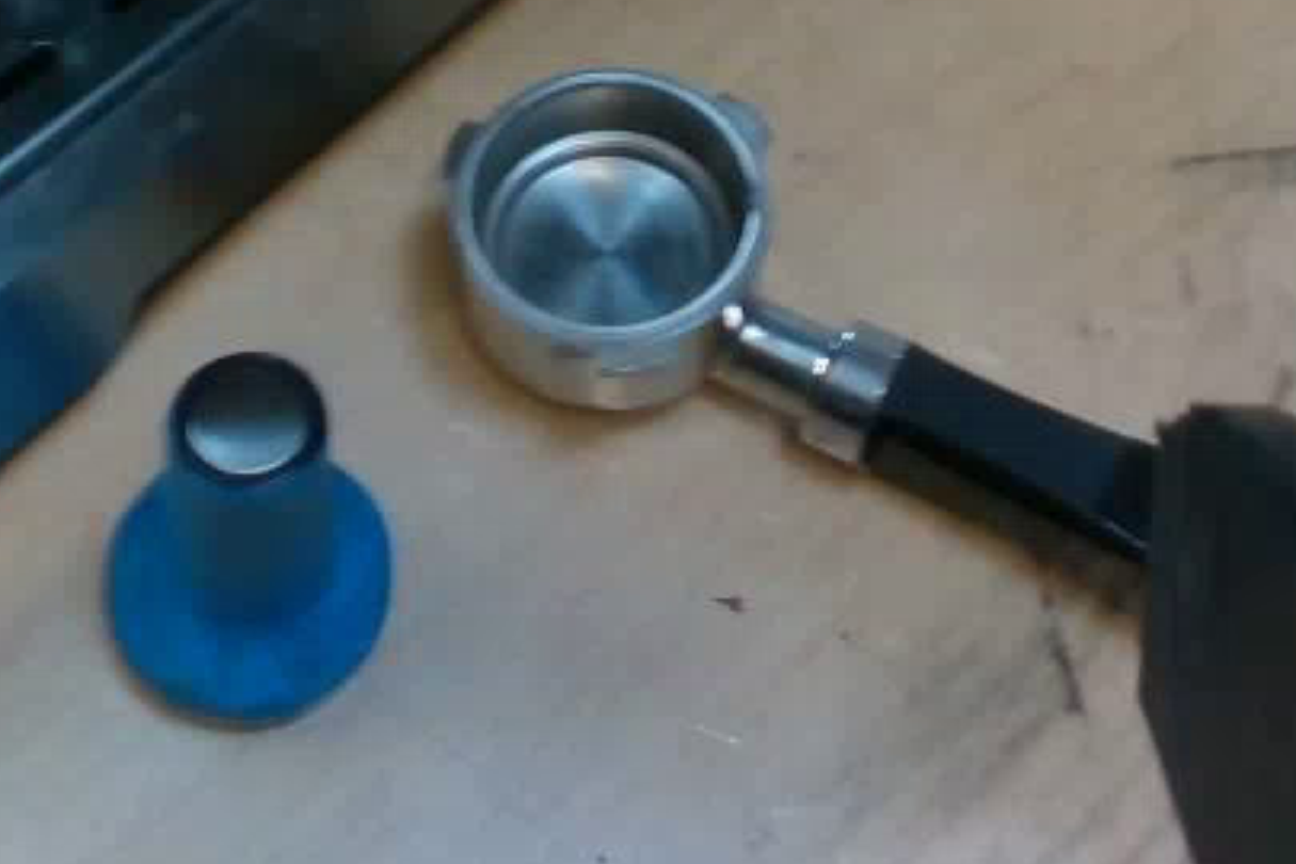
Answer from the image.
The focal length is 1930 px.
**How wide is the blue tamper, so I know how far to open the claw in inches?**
1.9

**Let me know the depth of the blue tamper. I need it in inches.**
12.2

